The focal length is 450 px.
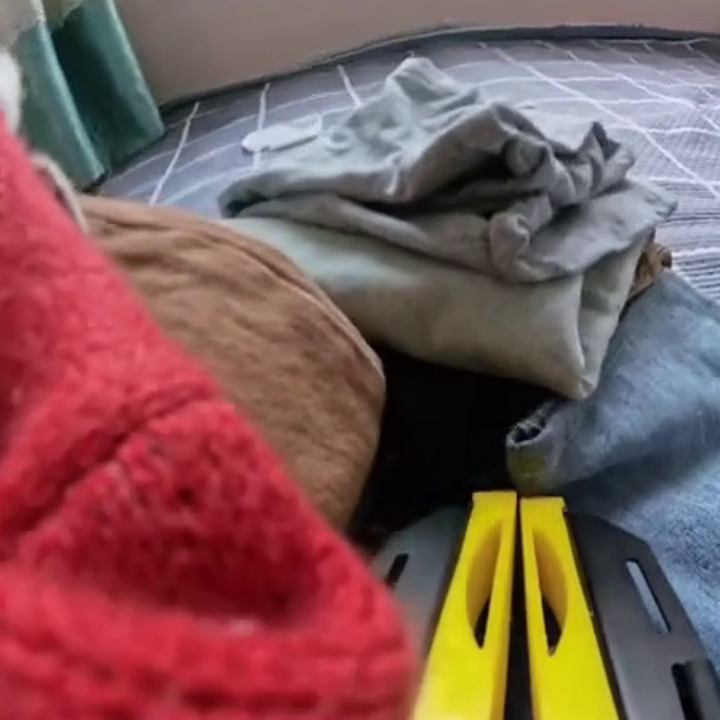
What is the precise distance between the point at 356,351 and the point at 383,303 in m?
0.093

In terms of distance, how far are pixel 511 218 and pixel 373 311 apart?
0.426 feet

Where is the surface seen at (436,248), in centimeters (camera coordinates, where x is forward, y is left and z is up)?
(35.8, -5.5, 8.8)

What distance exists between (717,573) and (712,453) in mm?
162

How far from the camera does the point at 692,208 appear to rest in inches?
32.41

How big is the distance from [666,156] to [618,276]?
95.4cm

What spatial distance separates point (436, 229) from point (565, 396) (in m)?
0.167

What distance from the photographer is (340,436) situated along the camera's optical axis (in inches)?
10.34

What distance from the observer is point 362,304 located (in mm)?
382

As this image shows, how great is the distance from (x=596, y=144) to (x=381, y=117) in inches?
13.22

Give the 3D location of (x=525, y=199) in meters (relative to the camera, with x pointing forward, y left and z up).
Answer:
(0.349, -0.123, 0.136)

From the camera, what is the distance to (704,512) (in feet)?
1.235

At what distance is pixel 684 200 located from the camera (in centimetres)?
85.3

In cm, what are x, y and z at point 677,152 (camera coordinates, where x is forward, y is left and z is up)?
(104.2, -81.5, 66.3)

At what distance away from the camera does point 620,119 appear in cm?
123.3

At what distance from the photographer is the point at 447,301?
35.6cm

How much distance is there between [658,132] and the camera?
1149mm

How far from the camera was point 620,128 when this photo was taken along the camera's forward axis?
1175 millimetres
